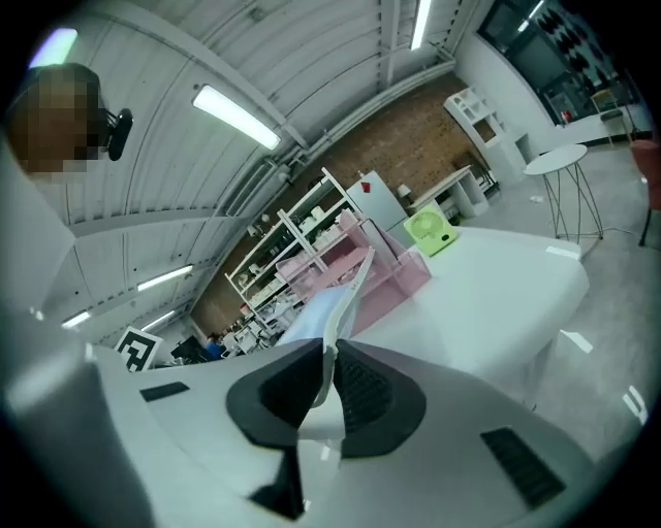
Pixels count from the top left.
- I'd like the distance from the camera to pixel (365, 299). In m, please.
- 0.38 meters.
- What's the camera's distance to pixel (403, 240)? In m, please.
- 2.19 meters.
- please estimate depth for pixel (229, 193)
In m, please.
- 2.14 meters.
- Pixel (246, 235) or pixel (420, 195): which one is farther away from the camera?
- Pixel (246, 235).
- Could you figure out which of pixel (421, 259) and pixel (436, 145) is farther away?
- Pixel (436, 145).
